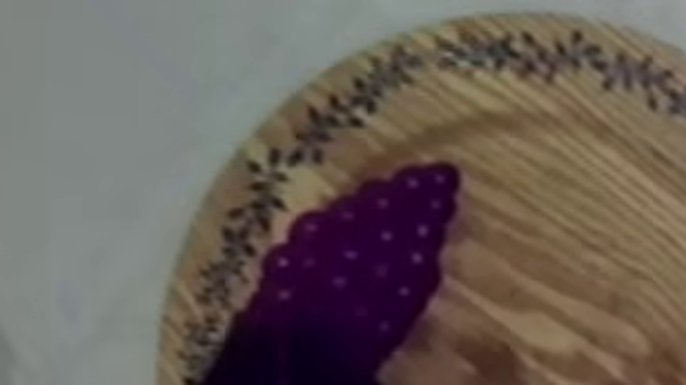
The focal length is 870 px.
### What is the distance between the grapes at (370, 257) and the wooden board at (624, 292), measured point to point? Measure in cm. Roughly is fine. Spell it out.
Twelve centimetres

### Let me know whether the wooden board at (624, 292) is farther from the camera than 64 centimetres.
No

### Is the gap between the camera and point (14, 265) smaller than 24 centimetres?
No

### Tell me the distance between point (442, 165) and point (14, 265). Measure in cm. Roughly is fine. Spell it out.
Twenty-four centimetres

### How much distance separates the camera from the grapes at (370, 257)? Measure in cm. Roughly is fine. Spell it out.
Thirty-nine centimetres

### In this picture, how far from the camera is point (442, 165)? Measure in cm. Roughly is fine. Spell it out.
Forty-one centimetres

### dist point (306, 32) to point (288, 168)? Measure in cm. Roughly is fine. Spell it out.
Eight centimetres

